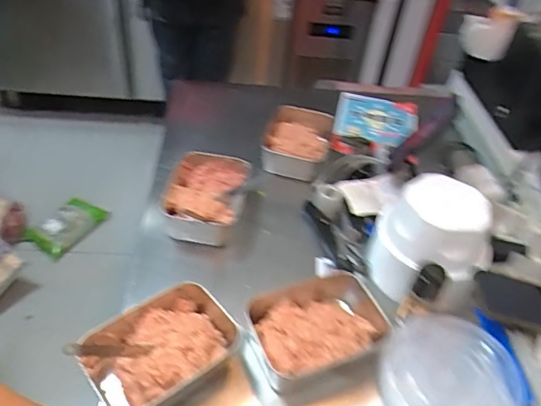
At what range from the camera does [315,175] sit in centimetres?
95.1

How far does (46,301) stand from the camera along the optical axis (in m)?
1.664

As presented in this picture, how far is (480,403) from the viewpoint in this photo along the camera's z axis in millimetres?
618

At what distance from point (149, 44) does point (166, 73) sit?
0.467ft

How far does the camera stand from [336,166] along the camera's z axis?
1027 millimetres

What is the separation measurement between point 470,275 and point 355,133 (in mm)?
533

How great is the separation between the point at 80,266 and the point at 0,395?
4.979ft

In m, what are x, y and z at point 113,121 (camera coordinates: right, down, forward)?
(-0.842, -0.439, 2.538)

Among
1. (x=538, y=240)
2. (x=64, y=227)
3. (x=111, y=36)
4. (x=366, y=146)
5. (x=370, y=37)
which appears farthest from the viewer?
(x=370, y=37)

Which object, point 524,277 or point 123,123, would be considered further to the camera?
point 123,123

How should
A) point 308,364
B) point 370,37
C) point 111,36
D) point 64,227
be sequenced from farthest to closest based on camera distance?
1. point 370,37
2. point 111,36
3. point 64,227
4. point 308,364

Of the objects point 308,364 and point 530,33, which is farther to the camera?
point 530,33

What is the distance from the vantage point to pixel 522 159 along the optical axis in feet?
3.319

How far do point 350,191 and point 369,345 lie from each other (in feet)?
1.098

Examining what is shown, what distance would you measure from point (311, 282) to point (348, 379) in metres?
0.140

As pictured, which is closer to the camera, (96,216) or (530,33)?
(530,33)

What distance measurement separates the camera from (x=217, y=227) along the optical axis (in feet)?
2.507

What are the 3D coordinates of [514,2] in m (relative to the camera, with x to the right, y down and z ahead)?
(0.646, -0.529, 1.245)

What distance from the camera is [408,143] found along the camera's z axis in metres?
0.909

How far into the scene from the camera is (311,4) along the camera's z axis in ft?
8.280

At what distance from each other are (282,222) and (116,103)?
2.007 meters

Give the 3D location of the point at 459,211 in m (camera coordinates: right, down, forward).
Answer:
(0.311, 0.014, 0.775)

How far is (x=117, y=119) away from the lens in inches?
101.16
